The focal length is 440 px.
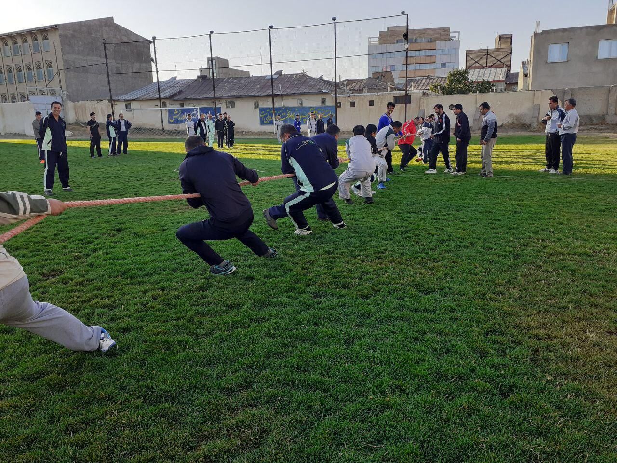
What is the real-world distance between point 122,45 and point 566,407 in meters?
54.4

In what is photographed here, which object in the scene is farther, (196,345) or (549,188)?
(549,188)

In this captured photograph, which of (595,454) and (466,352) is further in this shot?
(466,352)

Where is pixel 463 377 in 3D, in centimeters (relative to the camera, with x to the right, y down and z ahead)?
(109, 103, 310)

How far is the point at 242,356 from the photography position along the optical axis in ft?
11.2

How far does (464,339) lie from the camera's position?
3588 millimetres

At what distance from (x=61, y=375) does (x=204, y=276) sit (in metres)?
2.09

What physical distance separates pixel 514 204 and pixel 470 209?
102cm

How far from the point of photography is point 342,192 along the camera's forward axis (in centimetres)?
878

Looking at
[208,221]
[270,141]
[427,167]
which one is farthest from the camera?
[270,141]

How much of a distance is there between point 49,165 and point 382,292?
9.14 m

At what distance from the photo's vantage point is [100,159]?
59.5 feet

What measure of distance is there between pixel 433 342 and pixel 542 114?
103ft

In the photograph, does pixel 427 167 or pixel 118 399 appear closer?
pixel 118 399

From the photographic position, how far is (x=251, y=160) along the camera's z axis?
16.9 m

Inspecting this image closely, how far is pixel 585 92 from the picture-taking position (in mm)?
29281

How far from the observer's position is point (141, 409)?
2830 mm

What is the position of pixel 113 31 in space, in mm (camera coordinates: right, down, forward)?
(-21461, -21992, 48312)

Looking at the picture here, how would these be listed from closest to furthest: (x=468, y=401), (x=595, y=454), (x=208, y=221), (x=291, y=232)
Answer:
(x=595, y=454) < (x=468, y=401) < (x=208, y=221) < (x=291, y=232)

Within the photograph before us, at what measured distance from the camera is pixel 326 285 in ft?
15.8

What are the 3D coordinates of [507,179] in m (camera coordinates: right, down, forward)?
(5.10, -1.33, 11.23)

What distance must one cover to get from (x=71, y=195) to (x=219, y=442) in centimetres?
948

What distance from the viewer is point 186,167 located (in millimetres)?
4691
